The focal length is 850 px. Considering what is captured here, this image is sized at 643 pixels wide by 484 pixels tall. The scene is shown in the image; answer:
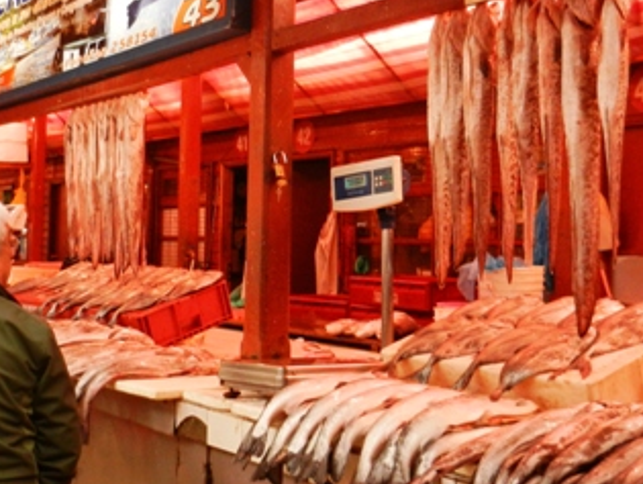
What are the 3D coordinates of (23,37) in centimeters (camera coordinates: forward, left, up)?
(680, 244, 167)

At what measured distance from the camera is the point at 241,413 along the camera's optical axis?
4.07 meters

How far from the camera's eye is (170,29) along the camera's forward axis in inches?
200

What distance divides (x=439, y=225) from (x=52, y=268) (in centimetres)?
618

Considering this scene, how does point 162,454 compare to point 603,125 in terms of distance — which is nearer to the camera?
point 603,125

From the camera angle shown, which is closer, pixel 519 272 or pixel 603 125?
pixel 603 125

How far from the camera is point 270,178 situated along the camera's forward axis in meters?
4.50

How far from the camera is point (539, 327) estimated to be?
13.5 ft

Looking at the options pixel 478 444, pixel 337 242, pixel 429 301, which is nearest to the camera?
pixel 478 444

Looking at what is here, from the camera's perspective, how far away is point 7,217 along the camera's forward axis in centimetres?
338

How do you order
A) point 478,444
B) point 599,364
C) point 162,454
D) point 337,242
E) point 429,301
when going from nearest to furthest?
point 478,444 < point 599,364 < point 162,454 < point 429,301 < point 337,242

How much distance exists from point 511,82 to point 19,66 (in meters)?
4.76

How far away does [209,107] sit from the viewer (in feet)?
40.3

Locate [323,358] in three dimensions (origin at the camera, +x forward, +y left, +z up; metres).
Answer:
(4.85, -0.01, -0.65)

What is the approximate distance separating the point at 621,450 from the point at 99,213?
450 cm

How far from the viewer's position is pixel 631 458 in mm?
2683

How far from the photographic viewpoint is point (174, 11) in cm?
508

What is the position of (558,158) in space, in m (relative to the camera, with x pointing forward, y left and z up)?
(3.32, -0.91, 0.32)

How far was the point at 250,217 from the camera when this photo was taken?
184 inches

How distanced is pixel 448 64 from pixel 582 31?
25.1 inches

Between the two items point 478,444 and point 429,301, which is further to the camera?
point 429,301

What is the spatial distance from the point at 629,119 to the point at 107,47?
5.29 meters

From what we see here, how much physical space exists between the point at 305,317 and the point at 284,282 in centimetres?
594
